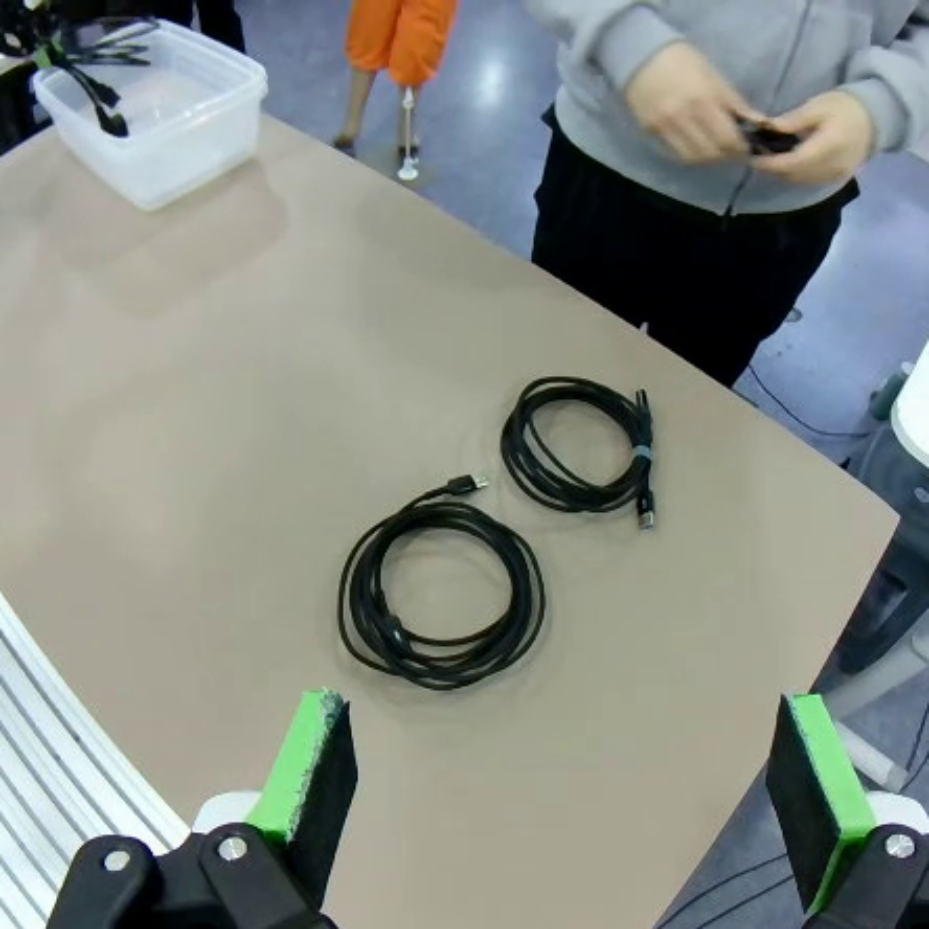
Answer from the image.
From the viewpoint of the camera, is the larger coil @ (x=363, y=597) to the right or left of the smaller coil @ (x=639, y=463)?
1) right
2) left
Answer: 2
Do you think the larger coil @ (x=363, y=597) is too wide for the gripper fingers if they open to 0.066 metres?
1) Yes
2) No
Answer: 1
